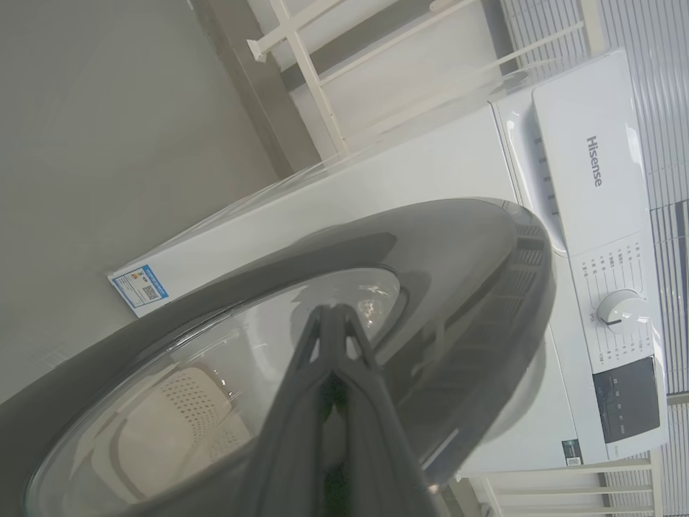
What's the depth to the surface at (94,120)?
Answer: ~30.3 inches.
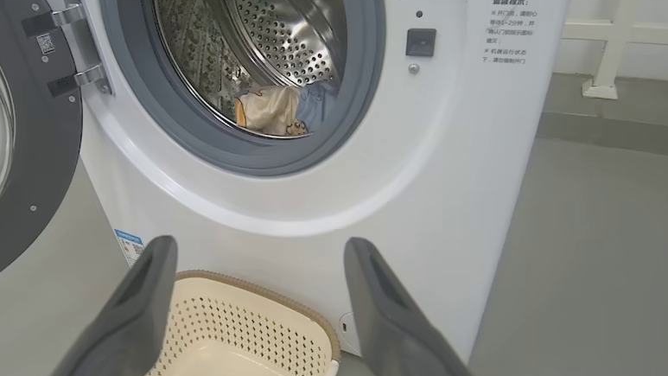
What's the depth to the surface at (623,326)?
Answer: ~28.0 inches.
